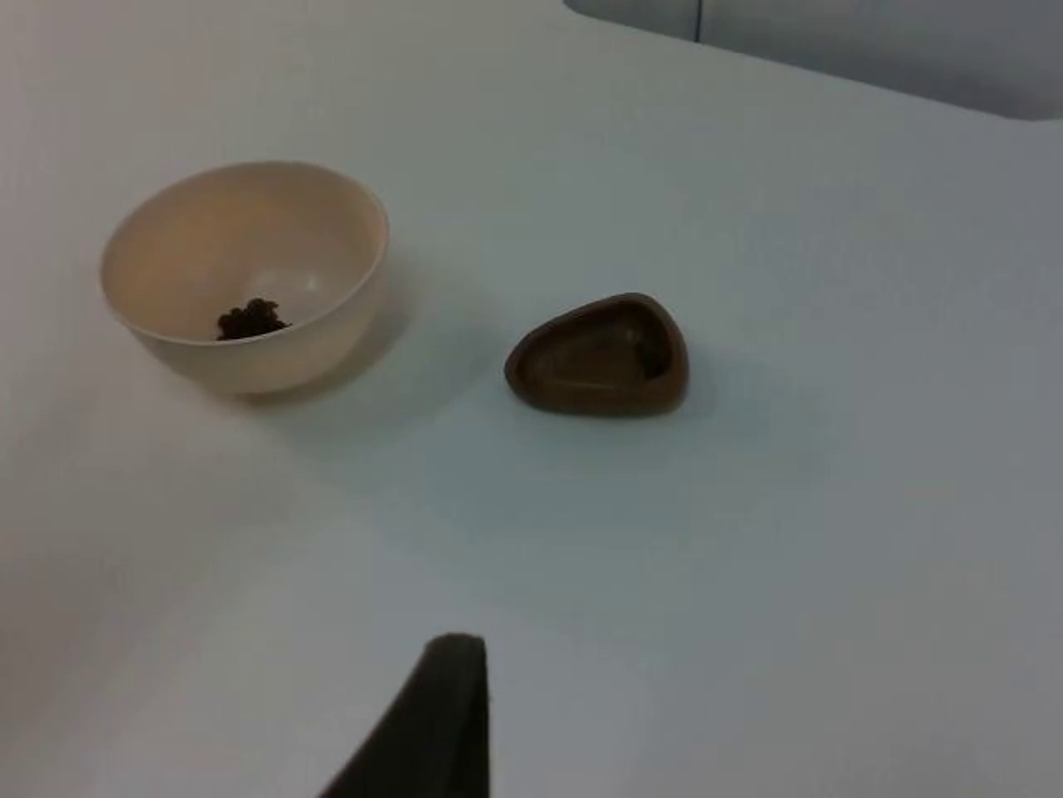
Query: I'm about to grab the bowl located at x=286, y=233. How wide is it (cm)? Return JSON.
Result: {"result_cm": 13.8}
